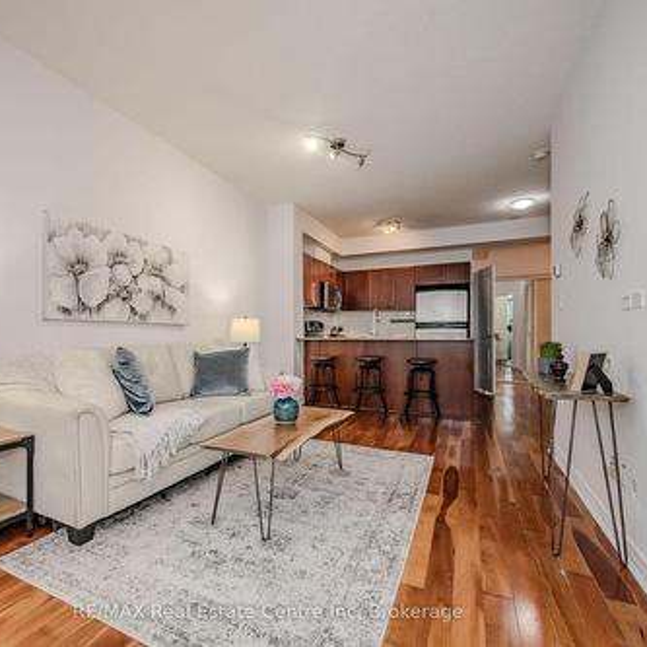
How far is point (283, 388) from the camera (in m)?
2.656
